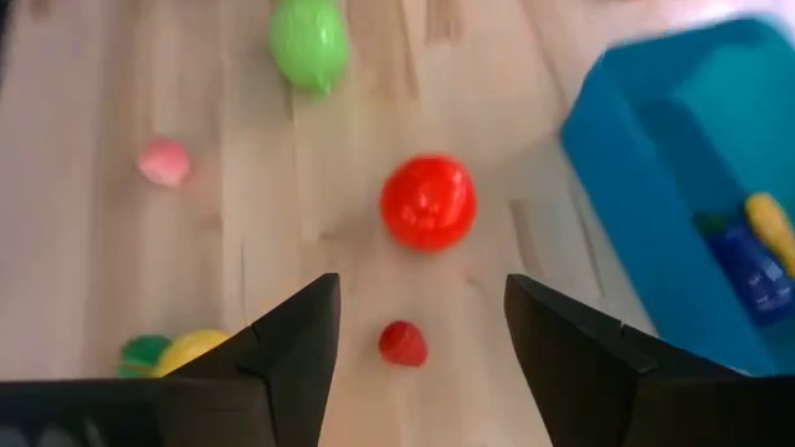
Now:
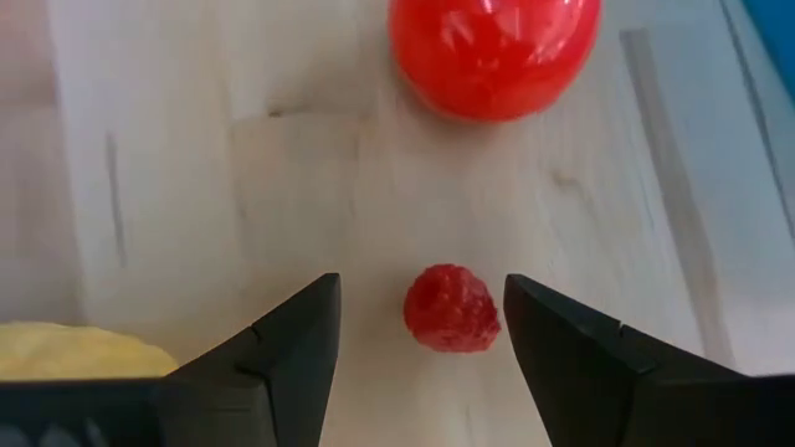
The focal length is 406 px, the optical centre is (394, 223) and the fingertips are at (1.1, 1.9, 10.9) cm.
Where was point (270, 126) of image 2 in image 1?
[319, 245]
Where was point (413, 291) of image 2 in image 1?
[383, 333]
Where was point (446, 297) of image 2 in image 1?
[398, 336]
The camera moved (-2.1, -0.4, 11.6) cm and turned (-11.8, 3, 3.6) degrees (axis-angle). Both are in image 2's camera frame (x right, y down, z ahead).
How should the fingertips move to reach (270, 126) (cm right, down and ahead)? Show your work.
In image 1: (319, 245)
Lens distortion: small
Without the rotation = (319, 245) rotated by (11.8, -3, -3.6) degrees = (295, 166)
Parallax in y = 166 - 126 = 40 px
Pixels from centre = 166 - 223 = -57 px
Depth = (focal length * move down - pixels from centre * move ahead) / parallax = (406 * (-0.4) - (-57) * 11.6) / 40 = (-162.4 - (-661.2)) / 40 = 498.8 / 40 = 12.5 cm
Right of the camera = (x - centre x) * depth / focal length = (270 - 394) * 12.5 / 406 = -3.8 cm
Down from the camera = (y - centre y) * depth / focal length = (126 - 223) * 12.5 / 406 = -3.0 cm
From the fingertips = (right, down, depth) - fingertips = (-3.8, -3.0, 12.5) - (1.1, 1.9, 10.9) = (-4.9, -4.9, 1.6) cm
Between the fingers? no
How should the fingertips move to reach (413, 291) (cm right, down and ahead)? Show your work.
In image 1: (383, 333)
Lens distortion: small
Without the rotation = (383, 333) rotated by (11.8, -3, -3.6) degrees = (366, 248)
Parallax in x = 366 - 413 = -47 px
Pixels from centre = 366 - 394 = -28 px
Depth = (focal length * move right - pixels from centre * move ahead) / parallax = (406 * (-2.1) - (-28) * 11.6) / (-47) = (-852.6 - (-324.8)) / (-47) = -527.8 / (-47) = 11.2 cm
Right of the camera = (x - centre x) * depth / focal length = (413 - 394) * 11.2 / 406 = 0.5 cm
Down from the camera = (y - centre y) * depth / focal length = (291 - 223) * 11.2 / 406 = 1.9 cm
From the fingertips = (right, down, depth) - fingertips = (0.5, 1.9, 11.2) - (1.1, 1.9, 10.9) = (-0.6, 0.0, 0.3) cm
Between the fingers? yes
